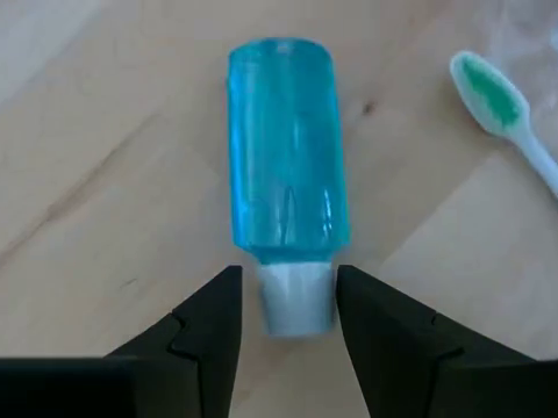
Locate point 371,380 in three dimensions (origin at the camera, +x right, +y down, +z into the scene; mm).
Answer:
(20, 37, 83)

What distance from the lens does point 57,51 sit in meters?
0.140

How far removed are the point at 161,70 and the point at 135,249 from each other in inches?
2.62

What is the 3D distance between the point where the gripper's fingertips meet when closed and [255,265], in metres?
0.015

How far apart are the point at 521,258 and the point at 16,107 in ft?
0.596

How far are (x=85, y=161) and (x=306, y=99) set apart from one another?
0.081m

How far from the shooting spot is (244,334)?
116mm

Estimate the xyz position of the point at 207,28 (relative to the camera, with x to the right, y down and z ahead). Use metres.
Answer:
(-0.027, -0.068, 0.140)

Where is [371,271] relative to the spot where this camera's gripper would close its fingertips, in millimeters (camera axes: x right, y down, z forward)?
(26, -1, 10)

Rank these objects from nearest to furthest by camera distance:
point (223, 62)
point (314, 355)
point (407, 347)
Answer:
point (407, 347) → point (314, 355) → point (223, 62)

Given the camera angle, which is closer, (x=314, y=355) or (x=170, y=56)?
(x=314, y=355)

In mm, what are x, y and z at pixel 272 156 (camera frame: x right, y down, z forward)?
(-2, -15, 106)

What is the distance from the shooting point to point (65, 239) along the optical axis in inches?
4.87

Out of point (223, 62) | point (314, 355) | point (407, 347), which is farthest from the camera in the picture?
point (223, 62)

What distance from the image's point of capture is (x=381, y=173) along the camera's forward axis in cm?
12.6

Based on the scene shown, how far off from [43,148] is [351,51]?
4.58 inches

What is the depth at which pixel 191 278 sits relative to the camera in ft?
0.394

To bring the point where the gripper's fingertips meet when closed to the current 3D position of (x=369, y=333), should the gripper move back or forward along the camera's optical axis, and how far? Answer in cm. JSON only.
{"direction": "back", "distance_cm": 2.7}

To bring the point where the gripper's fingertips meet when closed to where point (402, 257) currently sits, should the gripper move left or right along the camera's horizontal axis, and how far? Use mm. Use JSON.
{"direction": "right", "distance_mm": 36}

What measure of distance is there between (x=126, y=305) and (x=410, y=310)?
0.286 ft

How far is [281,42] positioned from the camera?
0.113 metres

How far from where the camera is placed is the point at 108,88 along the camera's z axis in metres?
0.136

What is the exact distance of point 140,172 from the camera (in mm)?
128

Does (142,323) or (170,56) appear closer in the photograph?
(142,323)

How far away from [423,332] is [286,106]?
6.9 cm

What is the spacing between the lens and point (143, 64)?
13.7cm
